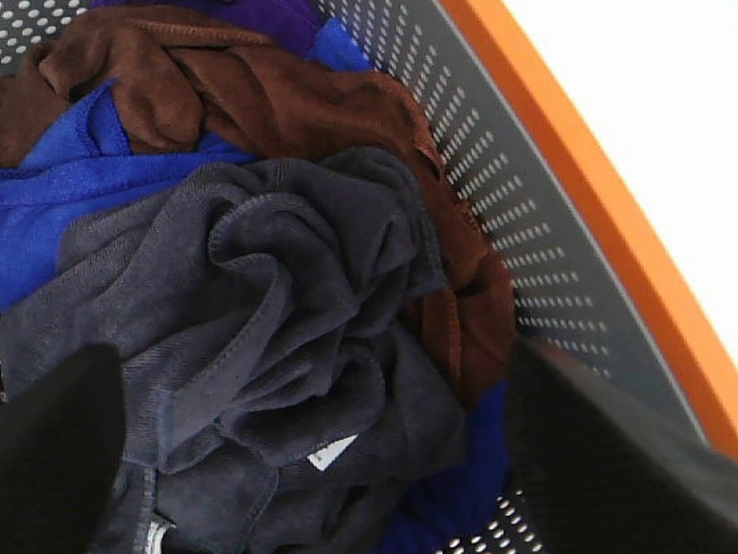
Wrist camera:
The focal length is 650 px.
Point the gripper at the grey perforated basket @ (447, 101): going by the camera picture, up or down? Head up to aim at the grey perforated basket @ (447, 101).
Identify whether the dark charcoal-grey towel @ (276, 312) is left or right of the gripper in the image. Left, I think.
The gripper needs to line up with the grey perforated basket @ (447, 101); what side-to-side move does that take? 6.0 centimetres to the right, approximately.
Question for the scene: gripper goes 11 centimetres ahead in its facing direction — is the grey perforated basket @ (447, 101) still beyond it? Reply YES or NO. YES.
